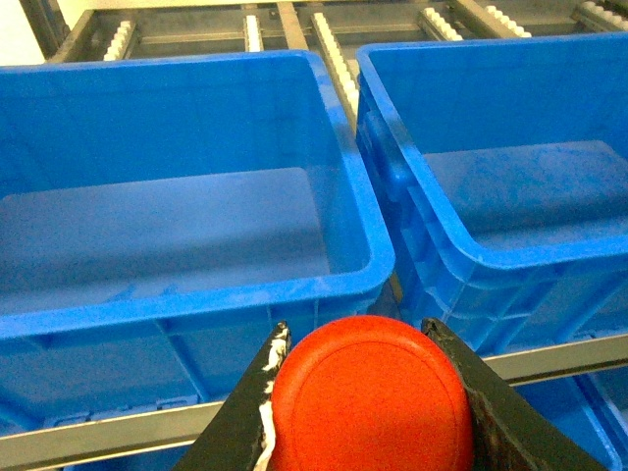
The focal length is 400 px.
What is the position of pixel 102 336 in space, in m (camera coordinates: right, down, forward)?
(-0.126, 0.050, 0.226)

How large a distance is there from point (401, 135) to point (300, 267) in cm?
18.2

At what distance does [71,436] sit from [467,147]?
561mm

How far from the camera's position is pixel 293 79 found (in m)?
0.439

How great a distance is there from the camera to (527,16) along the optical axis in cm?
103.6

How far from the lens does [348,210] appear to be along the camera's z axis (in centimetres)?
30.6

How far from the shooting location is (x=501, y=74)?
0.483m

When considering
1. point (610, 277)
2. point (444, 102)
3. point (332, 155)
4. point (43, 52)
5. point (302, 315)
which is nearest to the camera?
point (302, 315)

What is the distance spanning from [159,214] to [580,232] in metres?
0.515

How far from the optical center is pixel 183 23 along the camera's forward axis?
3.032ft

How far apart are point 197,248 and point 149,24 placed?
750 millimetres

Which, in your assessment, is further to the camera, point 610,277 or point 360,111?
point 360,111

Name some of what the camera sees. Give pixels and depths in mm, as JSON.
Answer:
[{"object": "metal rack", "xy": [118, 432], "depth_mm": 328}, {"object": "red button", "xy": [365, 398], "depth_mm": 68}]

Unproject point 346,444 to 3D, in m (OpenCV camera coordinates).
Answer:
(0.004, 0.032, 0.065)

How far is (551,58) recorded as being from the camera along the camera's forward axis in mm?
480

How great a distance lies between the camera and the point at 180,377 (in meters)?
0.288

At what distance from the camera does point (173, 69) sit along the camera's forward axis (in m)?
0.411

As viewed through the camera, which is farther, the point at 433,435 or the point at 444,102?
the point at 444,102
